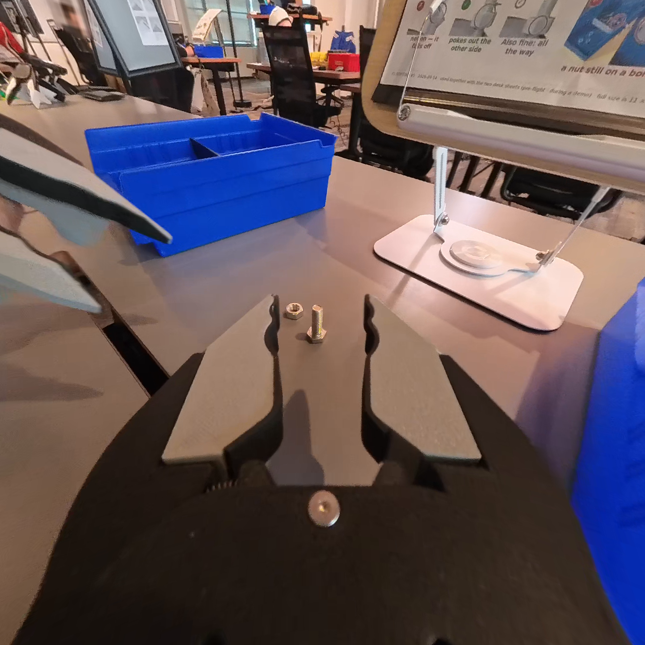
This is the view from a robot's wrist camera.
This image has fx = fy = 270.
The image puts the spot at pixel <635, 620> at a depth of 3.6 inches.
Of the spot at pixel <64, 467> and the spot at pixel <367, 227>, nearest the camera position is the spot at pixel <64, 467>.
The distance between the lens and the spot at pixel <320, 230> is 15.9 inches.
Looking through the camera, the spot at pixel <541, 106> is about 7.9 inches away.
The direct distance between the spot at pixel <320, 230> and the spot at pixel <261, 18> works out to 223.3 inches.
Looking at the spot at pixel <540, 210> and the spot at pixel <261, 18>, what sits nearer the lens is the spot at pixel <540, 210>.
